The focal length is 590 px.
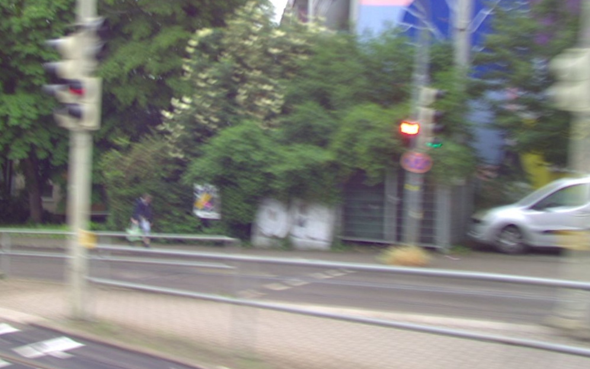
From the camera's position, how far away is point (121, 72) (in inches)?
907

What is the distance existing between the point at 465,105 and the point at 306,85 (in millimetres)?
4662

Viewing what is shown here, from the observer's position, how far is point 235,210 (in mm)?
17296

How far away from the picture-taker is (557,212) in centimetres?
1396

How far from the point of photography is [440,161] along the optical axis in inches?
573

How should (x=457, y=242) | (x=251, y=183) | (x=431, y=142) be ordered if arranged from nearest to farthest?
(x=431, y=142), (x=457, y=242), (x=251, y=183)

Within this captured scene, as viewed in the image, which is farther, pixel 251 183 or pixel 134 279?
pixel 251 183

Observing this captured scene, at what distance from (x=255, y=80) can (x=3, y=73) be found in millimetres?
14102

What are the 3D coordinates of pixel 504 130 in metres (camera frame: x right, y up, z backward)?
(5.31, 1.36, -16.57)

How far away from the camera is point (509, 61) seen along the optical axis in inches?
617

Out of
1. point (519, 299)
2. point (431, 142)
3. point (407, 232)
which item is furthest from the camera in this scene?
point (407, 232)

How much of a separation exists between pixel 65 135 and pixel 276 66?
12505 millimetres

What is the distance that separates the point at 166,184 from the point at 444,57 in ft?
28.9

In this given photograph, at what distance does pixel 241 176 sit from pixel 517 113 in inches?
278

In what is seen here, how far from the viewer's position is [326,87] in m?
17.6

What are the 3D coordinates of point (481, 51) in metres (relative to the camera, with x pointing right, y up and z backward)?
(4.86, 3.42, -16.92)

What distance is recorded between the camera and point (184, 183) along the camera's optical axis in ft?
62.2

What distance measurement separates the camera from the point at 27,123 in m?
23.5

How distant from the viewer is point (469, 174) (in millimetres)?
16112

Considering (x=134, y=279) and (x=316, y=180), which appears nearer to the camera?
(x=134, y=279)

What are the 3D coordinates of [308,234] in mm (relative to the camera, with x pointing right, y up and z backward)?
(312, -1304, -16325)

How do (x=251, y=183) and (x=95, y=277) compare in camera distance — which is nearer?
(x=95, y=277)

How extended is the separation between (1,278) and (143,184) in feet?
29.8
